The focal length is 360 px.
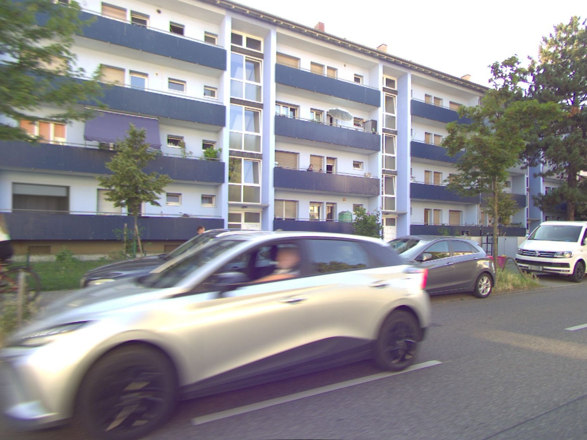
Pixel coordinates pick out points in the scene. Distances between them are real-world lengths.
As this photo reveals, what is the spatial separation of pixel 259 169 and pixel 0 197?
1144 centimetres

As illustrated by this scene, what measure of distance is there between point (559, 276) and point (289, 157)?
569 inches

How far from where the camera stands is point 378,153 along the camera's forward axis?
23.2 metres

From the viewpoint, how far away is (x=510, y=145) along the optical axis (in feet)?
33.5

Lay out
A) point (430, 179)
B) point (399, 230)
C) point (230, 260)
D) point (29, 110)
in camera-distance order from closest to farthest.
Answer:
point (230, 260) → point (29, 110) → point (399, 230) → point (430, 179)

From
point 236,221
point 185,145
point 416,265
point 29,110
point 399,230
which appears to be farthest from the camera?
point 399,230

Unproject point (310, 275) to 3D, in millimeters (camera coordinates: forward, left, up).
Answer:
(5053, -241, -750)

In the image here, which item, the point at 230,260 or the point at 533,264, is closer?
the point at 230,260

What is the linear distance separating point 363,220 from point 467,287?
9163 millimetres

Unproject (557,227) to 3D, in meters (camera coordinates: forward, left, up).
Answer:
(14.43, -10.83, -0.31)

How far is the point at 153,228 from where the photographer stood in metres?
16.7

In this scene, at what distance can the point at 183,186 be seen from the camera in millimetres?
18479

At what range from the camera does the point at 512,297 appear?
8.52m

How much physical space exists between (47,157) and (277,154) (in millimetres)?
11055

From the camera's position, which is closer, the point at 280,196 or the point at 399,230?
the point at 280,196

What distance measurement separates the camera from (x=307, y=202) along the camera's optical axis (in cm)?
2197

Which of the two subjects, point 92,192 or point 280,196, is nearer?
point 92,192

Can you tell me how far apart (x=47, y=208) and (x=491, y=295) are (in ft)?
57.3

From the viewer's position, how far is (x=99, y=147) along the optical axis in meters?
17.0

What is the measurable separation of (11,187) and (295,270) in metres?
16.6

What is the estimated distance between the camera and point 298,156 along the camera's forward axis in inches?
851

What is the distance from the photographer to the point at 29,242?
7305 millimetres

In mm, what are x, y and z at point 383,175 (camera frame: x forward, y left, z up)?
(26151, -6624, 3112)
